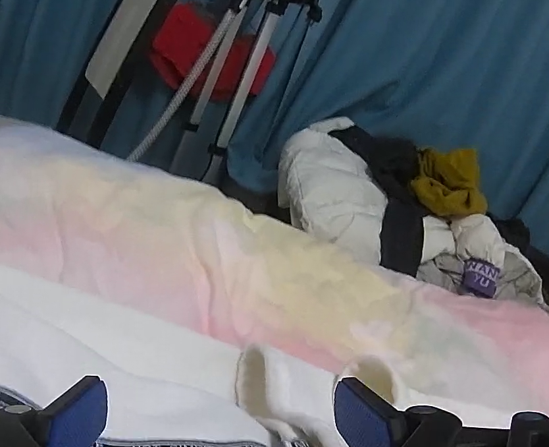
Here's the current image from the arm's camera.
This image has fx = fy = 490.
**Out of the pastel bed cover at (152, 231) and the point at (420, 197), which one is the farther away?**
the point at (420, 197)

